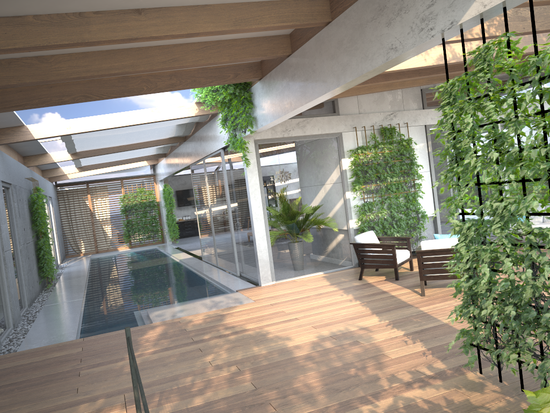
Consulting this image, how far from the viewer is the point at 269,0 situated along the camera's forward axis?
4862mm

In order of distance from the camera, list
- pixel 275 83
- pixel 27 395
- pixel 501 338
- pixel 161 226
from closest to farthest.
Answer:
pixel 501 338 < pixel 27 395 < pixel 275 83 < pixel 161 226

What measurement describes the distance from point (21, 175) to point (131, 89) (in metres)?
5.73

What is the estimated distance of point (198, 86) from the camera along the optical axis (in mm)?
6958

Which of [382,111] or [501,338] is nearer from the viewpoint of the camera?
[501,338]

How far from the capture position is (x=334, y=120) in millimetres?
9196

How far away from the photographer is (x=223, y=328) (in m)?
6.20

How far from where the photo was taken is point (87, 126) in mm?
8854

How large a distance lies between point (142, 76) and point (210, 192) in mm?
5089

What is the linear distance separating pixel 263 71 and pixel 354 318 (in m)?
3.84

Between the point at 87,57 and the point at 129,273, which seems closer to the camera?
the point at 87,57

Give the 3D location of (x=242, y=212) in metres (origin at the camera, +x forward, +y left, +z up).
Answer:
(9.51, 0.65, -0.12)

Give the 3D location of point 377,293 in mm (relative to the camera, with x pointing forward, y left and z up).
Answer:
(6996, -1503, -1282)

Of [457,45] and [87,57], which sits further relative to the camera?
[457,45]

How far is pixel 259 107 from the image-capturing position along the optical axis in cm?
750

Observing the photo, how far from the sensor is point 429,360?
430cm

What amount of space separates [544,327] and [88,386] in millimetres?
4075

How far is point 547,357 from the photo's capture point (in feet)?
10.5

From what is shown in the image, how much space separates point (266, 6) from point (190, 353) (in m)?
3.82

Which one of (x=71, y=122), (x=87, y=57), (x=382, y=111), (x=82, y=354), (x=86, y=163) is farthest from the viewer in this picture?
(x=86, y=163)

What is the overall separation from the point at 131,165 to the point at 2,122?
38.4 feet

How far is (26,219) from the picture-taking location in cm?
1063

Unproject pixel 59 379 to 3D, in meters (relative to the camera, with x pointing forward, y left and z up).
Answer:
(5.02, 2.27, -1.83)
